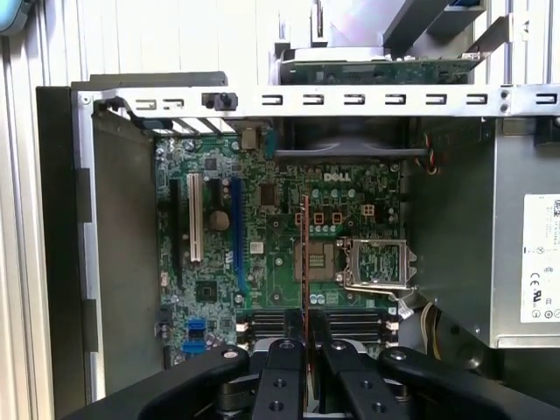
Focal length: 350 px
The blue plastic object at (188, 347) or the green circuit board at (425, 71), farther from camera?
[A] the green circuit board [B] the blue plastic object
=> B
